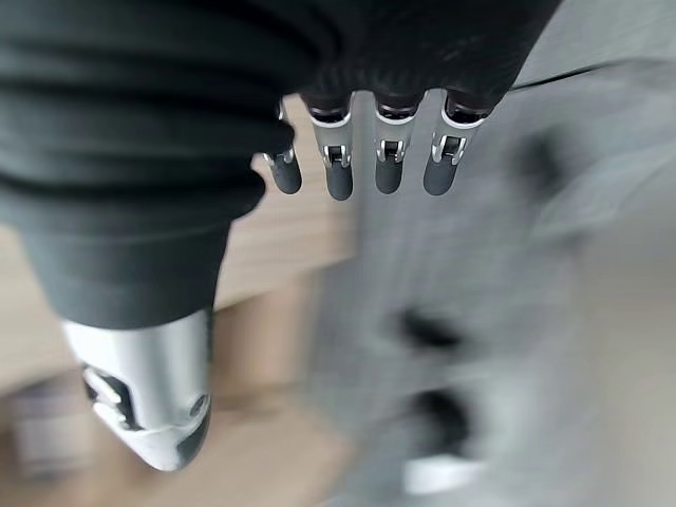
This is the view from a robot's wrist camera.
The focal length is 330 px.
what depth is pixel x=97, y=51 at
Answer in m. From the viewpoint of this photo, pixel x=97, y=51 is 0.040 meters away.
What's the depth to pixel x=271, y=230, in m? Looking through the camera, pixel x=271, y=230 is about 0.642 meters away.
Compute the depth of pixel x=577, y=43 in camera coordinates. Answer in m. Along the camera's viewing axis, pixel x=577, y=43 is 0.483 meters out.
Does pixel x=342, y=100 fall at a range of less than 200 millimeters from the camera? yes
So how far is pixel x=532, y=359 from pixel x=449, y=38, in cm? Measured point to point, pixel x=532, y=359 and pixel x=449, y=38 are 69.4 centimeters apart.
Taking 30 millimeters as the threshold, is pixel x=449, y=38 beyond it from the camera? yes
